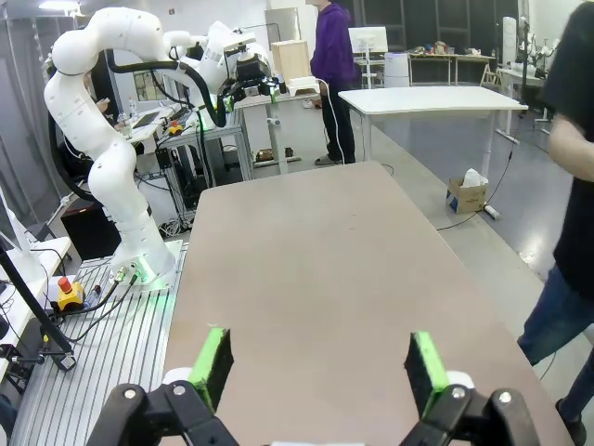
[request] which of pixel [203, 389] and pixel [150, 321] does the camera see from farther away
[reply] pixel [150, 321]
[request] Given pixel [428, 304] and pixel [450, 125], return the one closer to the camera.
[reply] pixel [428, 304]
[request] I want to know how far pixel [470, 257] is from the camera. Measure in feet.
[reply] ~6.4 feet
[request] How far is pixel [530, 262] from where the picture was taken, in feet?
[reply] ~5.9 feet
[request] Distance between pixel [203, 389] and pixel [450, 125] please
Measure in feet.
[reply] ~15.5 feet
